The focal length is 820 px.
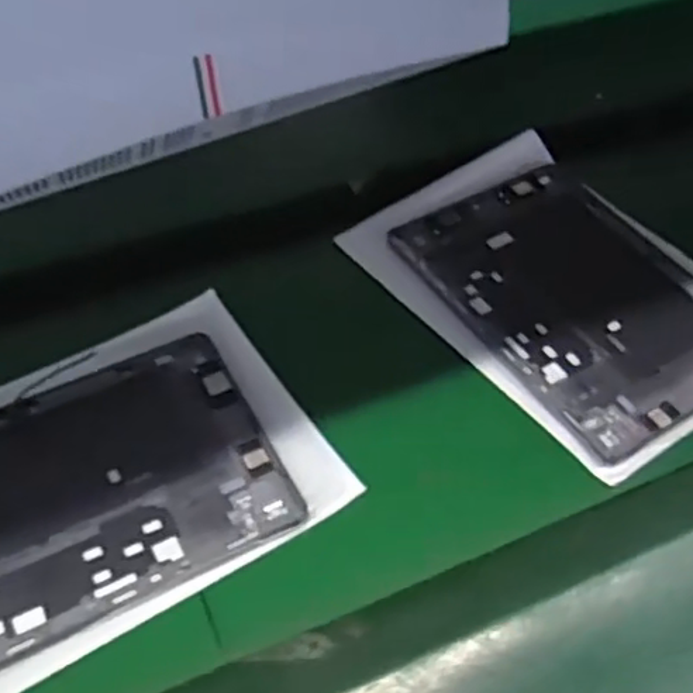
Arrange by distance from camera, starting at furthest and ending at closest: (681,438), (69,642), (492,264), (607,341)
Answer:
(492,264) → (607,341) → (681,438) → (69,642)

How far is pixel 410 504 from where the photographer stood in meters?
0.481

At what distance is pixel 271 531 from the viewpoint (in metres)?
0.476

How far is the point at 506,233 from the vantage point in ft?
2.083

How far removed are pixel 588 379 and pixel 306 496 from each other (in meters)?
0.203

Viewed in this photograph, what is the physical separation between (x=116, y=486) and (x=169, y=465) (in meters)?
0.033

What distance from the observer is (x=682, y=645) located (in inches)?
15.99

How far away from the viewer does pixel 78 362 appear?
1.880ft

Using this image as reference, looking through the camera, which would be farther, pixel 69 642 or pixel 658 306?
pixel 658 306

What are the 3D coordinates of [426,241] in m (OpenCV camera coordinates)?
(0.062, -0.076, 0.629)

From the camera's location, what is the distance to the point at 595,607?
1.376ft

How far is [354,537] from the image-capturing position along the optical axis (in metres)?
0.470

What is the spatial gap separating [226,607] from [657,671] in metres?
0.236

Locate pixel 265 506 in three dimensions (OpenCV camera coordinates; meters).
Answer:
(-0.047, 0.096, 0.487)

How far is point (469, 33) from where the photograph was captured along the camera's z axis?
619 mm

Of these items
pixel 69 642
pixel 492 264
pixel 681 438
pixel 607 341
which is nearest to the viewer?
pixel 69 642

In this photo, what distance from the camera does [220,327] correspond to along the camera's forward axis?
1.899ft

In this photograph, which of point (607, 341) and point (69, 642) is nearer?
point (69, 642)

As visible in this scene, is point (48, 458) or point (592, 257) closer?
point (48, 458)

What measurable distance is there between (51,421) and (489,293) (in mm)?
305

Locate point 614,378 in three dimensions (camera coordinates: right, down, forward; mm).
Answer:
(181, 22, 534)

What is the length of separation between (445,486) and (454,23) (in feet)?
1.112

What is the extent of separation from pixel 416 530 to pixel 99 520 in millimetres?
185
